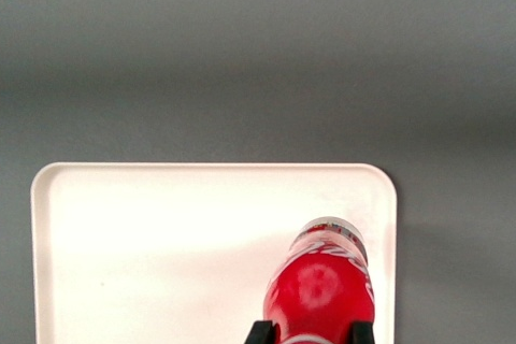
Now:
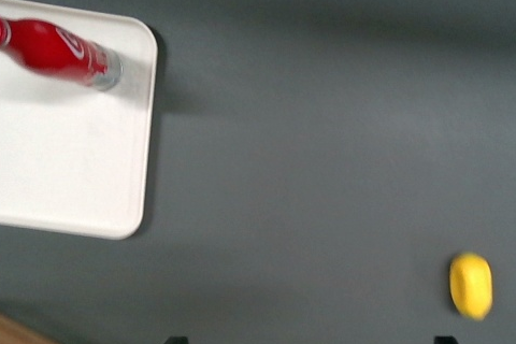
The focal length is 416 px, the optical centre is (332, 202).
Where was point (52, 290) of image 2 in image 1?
out of view
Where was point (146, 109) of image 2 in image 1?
[389, 268]
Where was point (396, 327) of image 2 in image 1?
out of view
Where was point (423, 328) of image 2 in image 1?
out of view
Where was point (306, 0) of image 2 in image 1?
out of view
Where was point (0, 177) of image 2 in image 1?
out of view
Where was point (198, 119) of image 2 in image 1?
[456, 273]
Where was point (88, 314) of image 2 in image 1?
out of view
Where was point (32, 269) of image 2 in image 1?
out of view
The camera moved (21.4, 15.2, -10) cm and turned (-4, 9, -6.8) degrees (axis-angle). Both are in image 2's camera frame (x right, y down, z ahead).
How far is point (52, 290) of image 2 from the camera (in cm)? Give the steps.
In image 1: out of view, so can't triangulate
Estimated depth ≈ 52.8 cm
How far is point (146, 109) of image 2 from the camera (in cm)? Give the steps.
In image 1: (389, 268)
Lens distortion: small
With the camera's turn undone = (389, 268) rotated by (4, -9, 6.8) degrees = (317, 240)
Disparity in x = 317 − 146 = 171 px
Pixels from centre = 317 − 332 = -15 px
Depth = (focal length × move right − pixels from centre × move ahead) ÷ disparity = (416 × 21.4 − (-15) × (-10)) ÷ 171 = (8902.4 − 150) ÷ 171 = 8752.4 ÷ 171 = 51.2 cm
